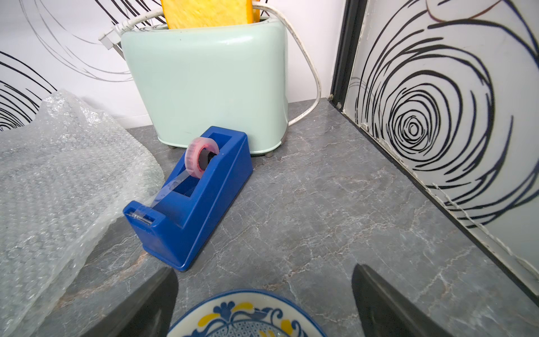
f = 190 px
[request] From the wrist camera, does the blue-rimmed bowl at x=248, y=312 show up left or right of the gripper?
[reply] left
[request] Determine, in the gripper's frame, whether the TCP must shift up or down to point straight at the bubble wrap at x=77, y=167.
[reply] down
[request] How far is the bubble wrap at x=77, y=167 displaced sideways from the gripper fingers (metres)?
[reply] 0.327 m left
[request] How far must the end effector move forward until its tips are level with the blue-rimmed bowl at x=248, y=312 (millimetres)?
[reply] 11 mm
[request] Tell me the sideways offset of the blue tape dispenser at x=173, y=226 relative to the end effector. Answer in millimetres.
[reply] 83 mm left
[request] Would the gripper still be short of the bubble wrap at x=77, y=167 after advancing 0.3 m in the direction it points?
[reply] nope
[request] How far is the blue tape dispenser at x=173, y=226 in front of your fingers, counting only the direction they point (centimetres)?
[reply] 6.6 cm
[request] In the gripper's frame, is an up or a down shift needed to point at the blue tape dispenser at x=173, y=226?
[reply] down
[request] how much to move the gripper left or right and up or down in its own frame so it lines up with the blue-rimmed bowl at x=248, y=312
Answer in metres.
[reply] 0.012 m left; 0.050 m down
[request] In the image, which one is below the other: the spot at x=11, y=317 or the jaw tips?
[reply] the spot at x=11, y=317
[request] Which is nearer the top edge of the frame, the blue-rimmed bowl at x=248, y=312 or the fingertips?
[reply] the fingertips
